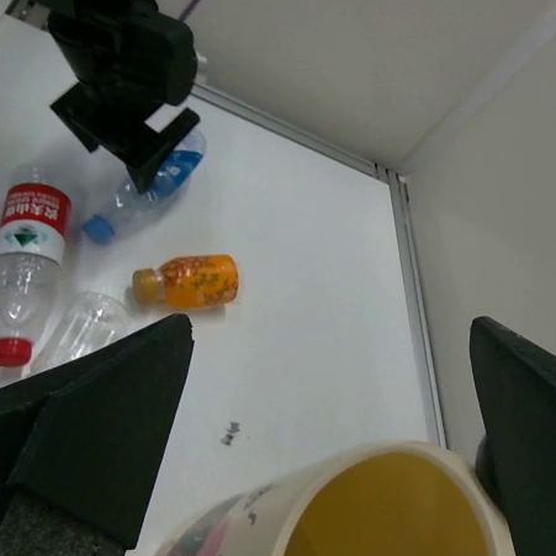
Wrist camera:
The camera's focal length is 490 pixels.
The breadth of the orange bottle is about 0.063 metres.
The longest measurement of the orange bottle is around 0.121 metres.
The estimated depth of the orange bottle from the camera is 0.575 metres.
